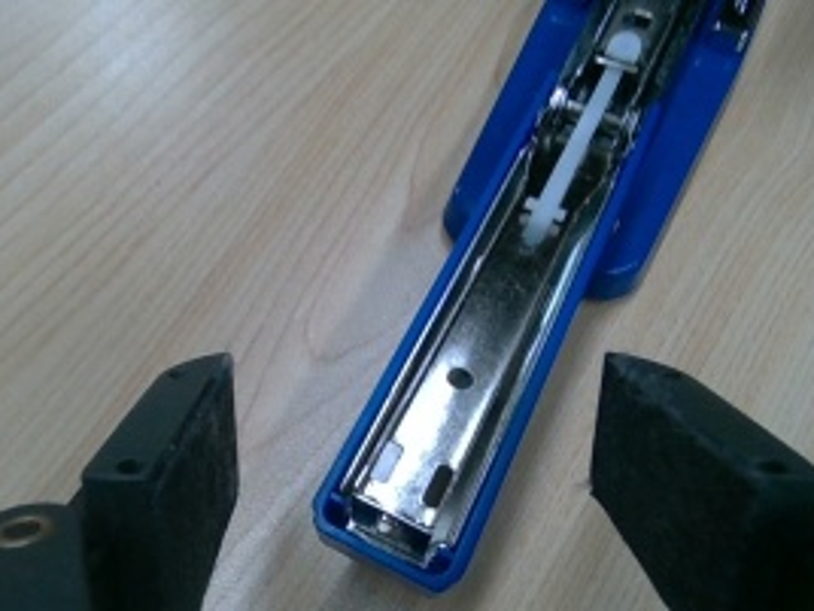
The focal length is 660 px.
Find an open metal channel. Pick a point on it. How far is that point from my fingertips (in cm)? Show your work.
Where the fingertips would meet: pixel (402, 408), depth ≈ 11.4 cm
Open metal channel: pixel (469, 405), depth ≈ 11.3 cm
Ahead = object depth − fingertip depth = 11.3 − 11.4 = -0.1 cm
Right of the fingertips ≈ 1.1 cm
Down from the fingertips ≈ 0.0 cm
Total distance = √(ahead² + right² + down²) = √((-0.1)² + 1.1² + 0.0²) = 1.1 cm
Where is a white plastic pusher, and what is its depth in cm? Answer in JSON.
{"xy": [572, 159], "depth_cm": 13.3}
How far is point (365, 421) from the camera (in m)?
0.110
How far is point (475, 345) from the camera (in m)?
0.118
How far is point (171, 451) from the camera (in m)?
0.073
